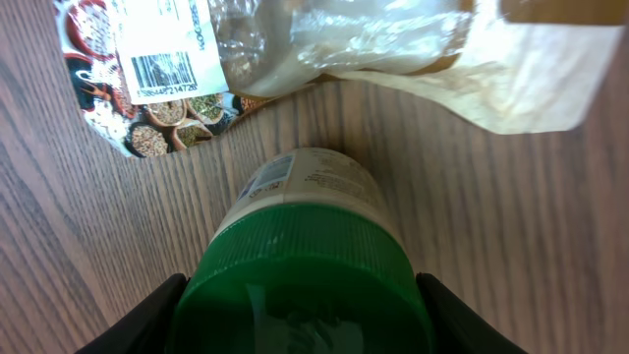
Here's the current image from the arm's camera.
To get to the packet in this view, which way must the small barcode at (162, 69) slide, left or right?
Answer: right
Would the small barcode turn out narrow enough for fingers spreading to 0.03 meters?
Answer: yep
